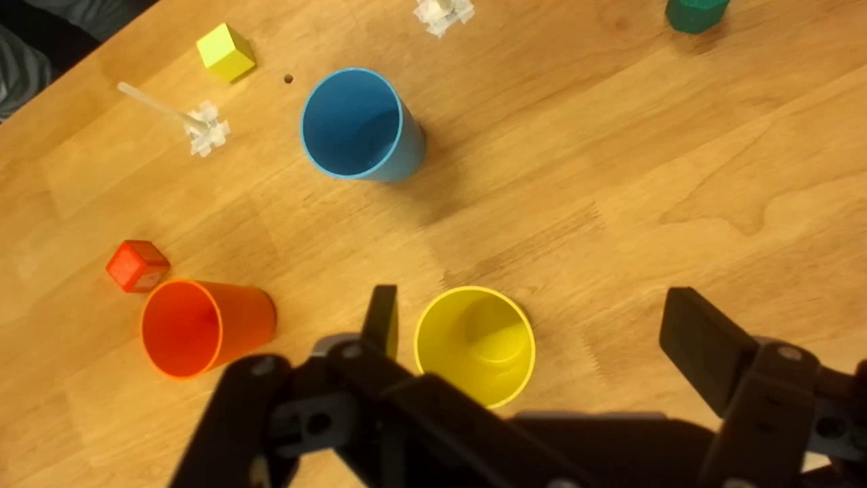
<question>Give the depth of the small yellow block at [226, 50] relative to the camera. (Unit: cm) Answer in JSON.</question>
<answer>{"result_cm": 44}</answer>
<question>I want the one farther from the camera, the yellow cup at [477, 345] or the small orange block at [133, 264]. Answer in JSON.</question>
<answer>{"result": "small orange block"}</answer>
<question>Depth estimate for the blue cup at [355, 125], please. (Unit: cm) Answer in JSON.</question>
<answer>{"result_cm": 40}</answer>
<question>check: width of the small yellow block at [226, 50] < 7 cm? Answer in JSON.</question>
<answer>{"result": true}</answer>
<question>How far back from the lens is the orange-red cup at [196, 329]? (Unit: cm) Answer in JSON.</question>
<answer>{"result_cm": 43}</answer>
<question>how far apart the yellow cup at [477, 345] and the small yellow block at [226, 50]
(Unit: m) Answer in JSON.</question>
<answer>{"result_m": 0.34}</answer>
